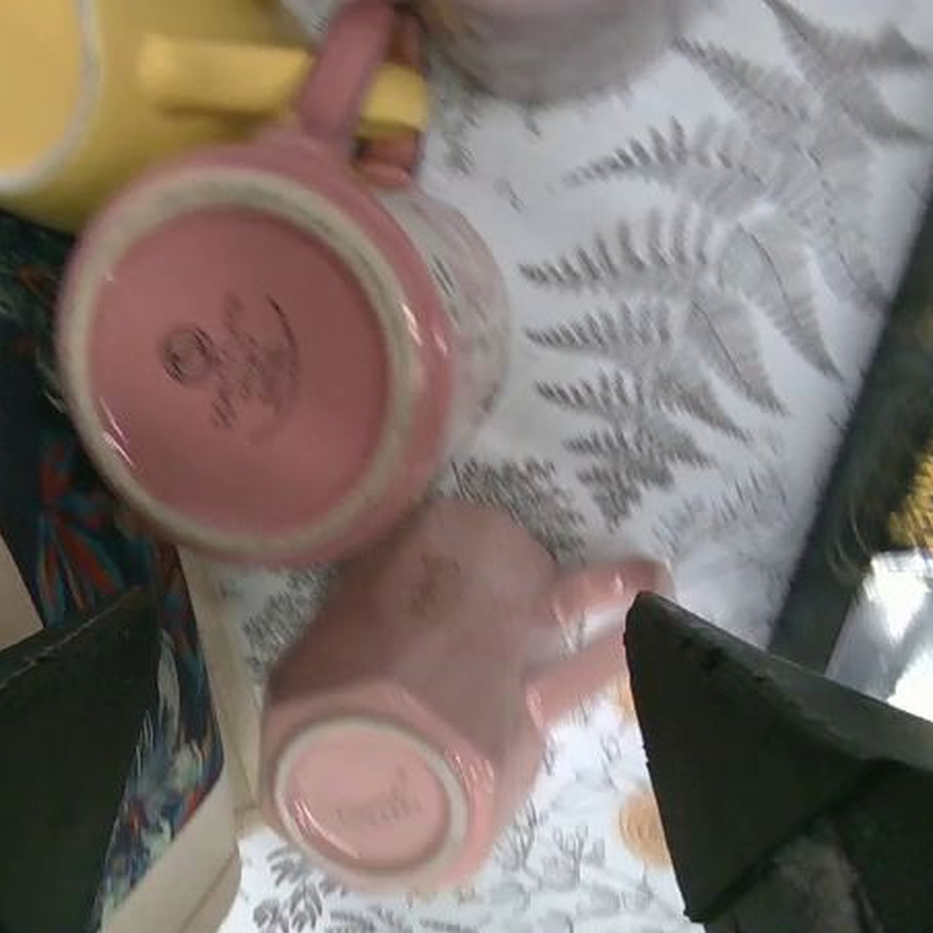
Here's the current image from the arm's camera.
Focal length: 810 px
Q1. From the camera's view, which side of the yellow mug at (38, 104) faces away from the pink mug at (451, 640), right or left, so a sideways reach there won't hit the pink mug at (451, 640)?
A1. left

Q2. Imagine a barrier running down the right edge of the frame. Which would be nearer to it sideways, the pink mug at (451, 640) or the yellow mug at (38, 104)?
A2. the pink mug

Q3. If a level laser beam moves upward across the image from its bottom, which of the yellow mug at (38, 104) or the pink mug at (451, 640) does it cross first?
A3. the pink mug

